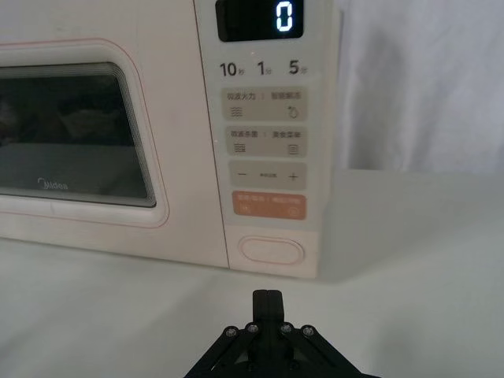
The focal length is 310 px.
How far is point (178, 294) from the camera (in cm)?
28.5
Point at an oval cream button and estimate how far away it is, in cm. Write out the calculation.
Position in the image: (272, 249)
Endpoints: (238, 247), (304, 254)
Apparent span = √((304 − 238)² + (254 − 247)²) = 66 px
Real span ≈ 5.8 cm
Depth = focal length × real span / apparent span = 310 × 5.8 / 66 = 27.2 cm
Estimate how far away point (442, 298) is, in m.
0.265
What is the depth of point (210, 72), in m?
0.202
